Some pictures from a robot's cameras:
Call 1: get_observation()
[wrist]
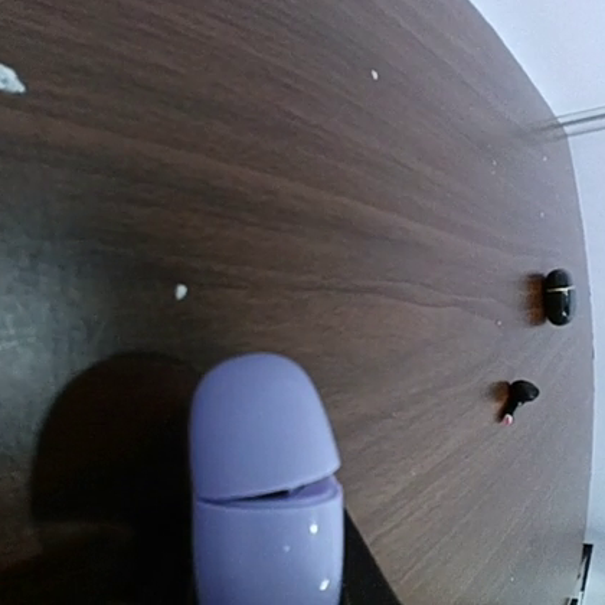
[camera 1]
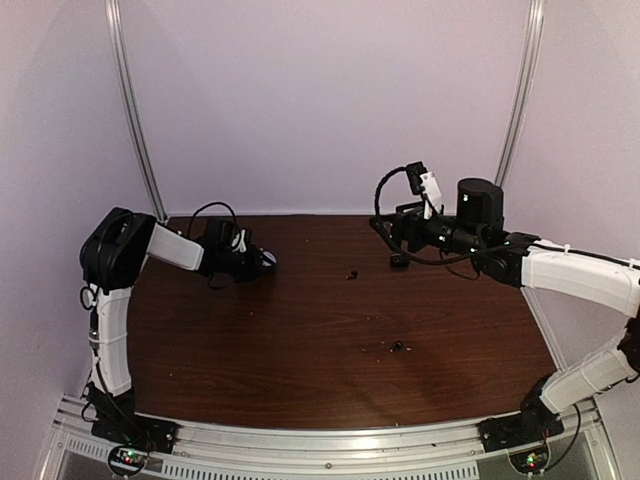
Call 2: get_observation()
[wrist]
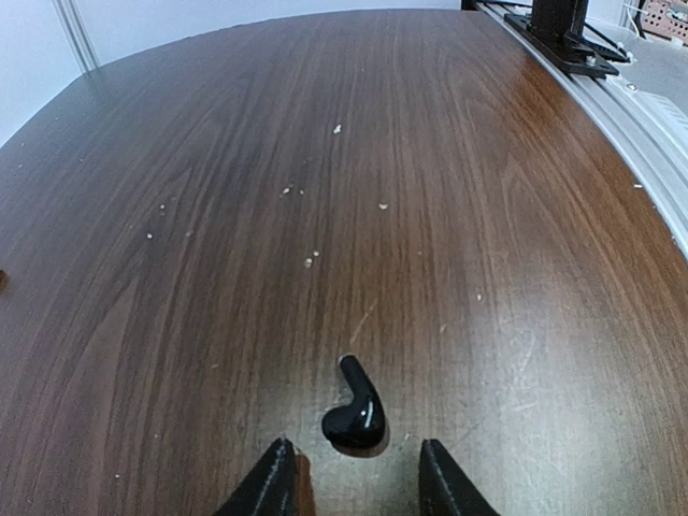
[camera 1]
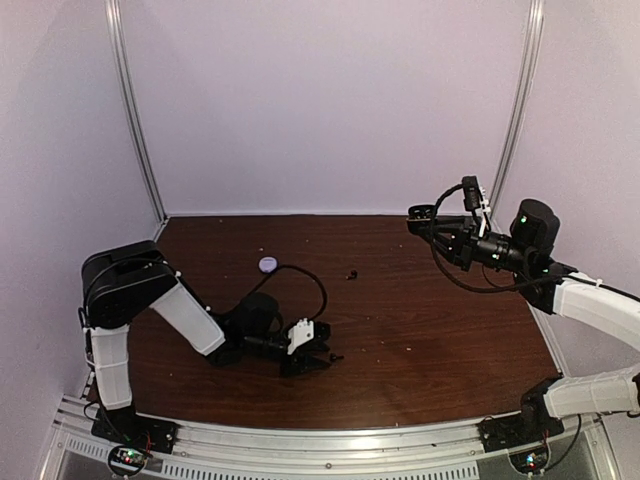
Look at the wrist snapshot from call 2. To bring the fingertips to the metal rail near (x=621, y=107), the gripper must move 21.6 centimetres to the right, 11.6 centimetres up and 19.4 centimetres forward.
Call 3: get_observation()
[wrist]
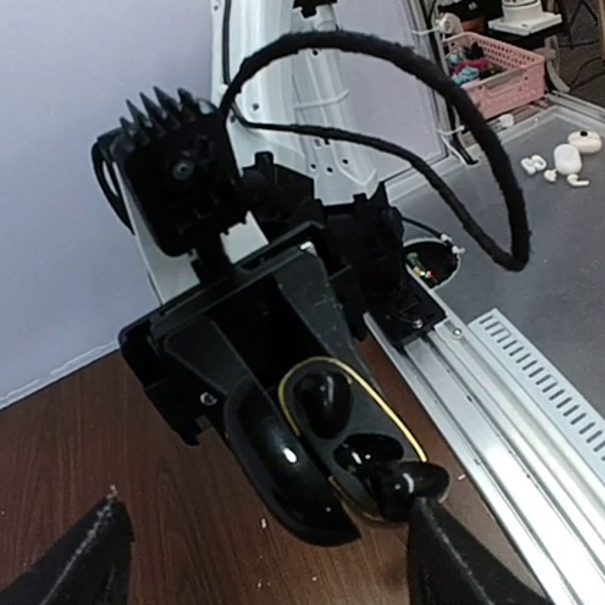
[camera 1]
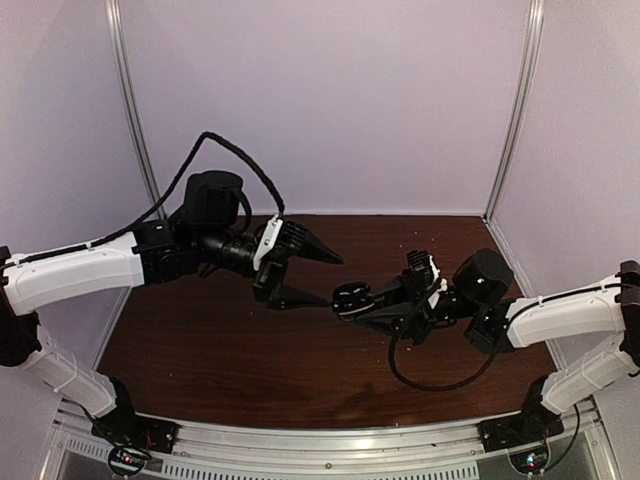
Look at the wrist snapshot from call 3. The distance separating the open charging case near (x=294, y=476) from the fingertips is 1.5 centimetres.
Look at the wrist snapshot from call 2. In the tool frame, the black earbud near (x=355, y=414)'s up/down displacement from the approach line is 0.7 centimetres up.
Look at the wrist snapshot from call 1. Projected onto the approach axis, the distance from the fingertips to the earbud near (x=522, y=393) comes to 13.4 centimetres.
